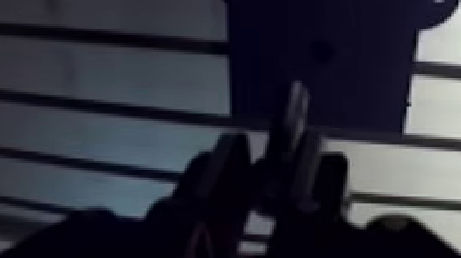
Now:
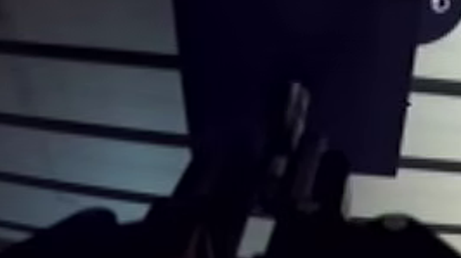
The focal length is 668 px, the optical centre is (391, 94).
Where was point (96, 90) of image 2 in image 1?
[136, 73]
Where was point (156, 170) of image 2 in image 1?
[185, 149]
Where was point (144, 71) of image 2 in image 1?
[181, 56]
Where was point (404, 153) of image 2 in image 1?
[407, 130]
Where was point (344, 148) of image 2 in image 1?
[360, 106]
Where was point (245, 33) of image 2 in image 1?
[283, 6]
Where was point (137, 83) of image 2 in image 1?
[174, 67]
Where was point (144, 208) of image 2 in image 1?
[171, 186]
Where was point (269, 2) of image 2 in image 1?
out of view
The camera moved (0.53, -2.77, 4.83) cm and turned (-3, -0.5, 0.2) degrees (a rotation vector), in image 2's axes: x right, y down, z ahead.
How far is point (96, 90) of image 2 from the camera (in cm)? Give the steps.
In image 1: (136, 73)
Lens distortion: too large to triangulate
Depth ≈ 30.4 cm
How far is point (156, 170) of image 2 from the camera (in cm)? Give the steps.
In image 1: (185, 149)
Lens distortion: too large to triangulate
Depth ≈ 34.0 cm
